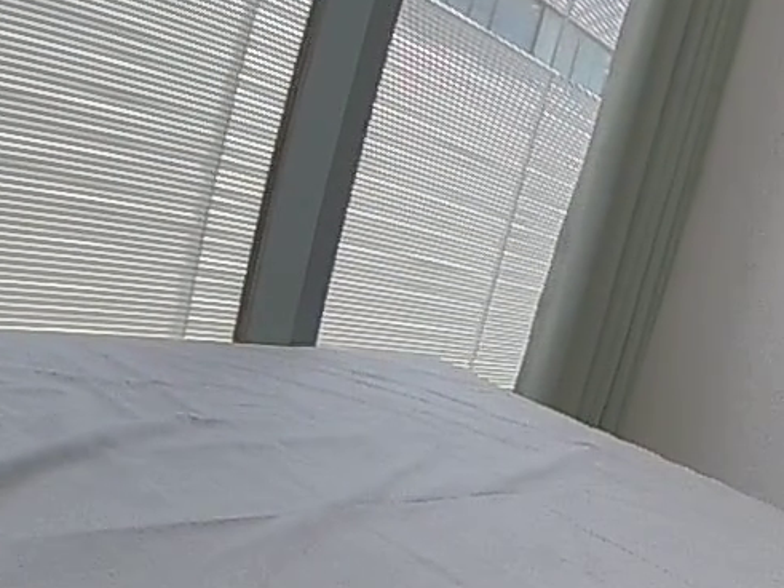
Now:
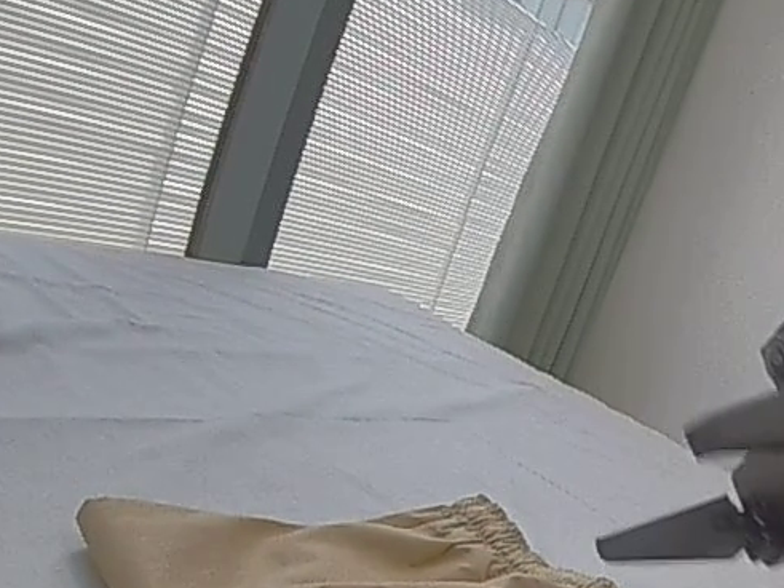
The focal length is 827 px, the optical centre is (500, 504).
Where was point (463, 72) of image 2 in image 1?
[490, 131]
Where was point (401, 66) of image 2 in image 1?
[429, 131]
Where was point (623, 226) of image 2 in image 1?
[659, 268]
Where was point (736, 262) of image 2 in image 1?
[774, 292]
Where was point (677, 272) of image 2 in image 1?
[716, 310]
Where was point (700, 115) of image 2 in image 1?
[725, 152]
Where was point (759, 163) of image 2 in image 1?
out of view
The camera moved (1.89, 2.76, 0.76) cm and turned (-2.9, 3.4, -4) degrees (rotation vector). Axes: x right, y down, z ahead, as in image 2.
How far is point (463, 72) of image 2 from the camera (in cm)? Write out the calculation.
Match in image 1: (490, 131)
Lens distortion: too large to triangulate
Depth: about 172.0 cm
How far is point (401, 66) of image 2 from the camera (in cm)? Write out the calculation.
Match in image 1: (429, 131)
Lens distortion: too large to triangulate
Depth: about 158.7 cm
